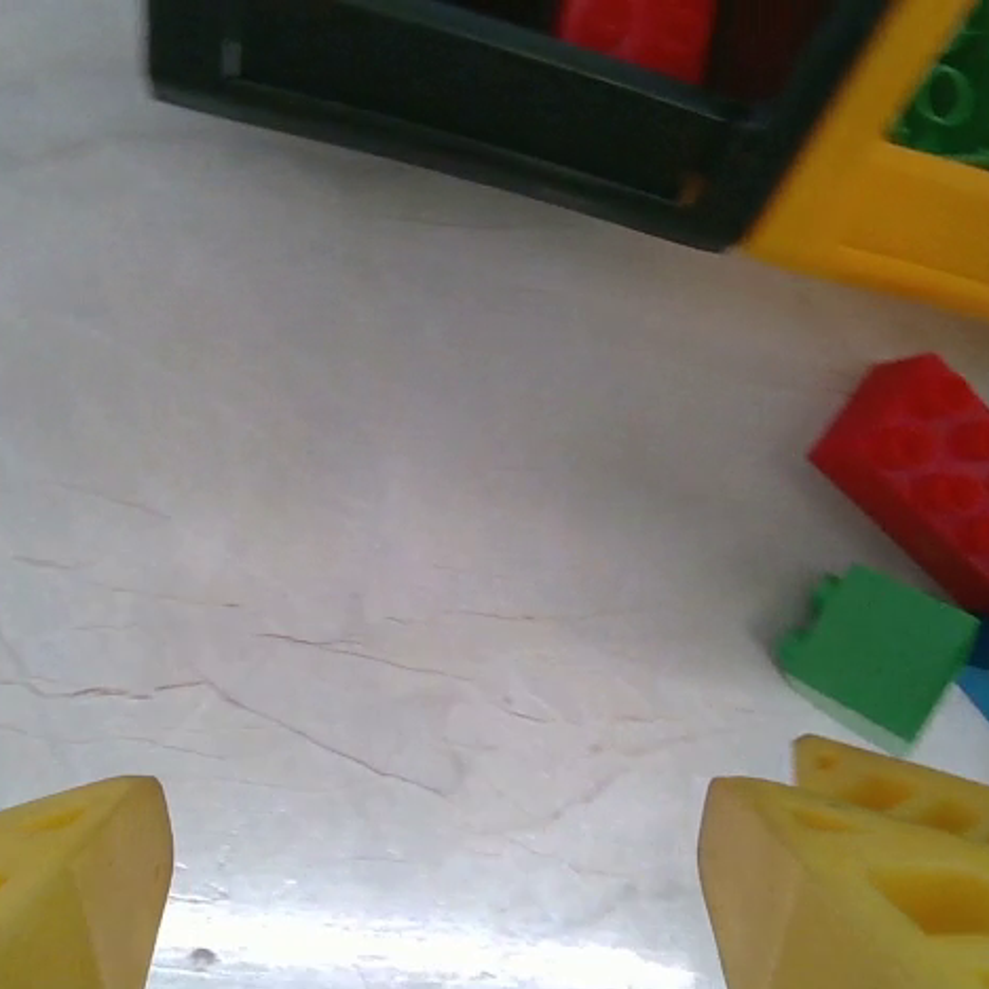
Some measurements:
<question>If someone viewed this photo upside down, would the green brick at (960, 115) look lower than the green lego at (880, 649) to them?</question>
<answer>Yes.</answer>
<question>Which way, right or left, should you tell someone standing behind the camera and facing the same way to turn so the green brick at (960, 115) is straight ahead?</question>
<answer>Right.</answer>
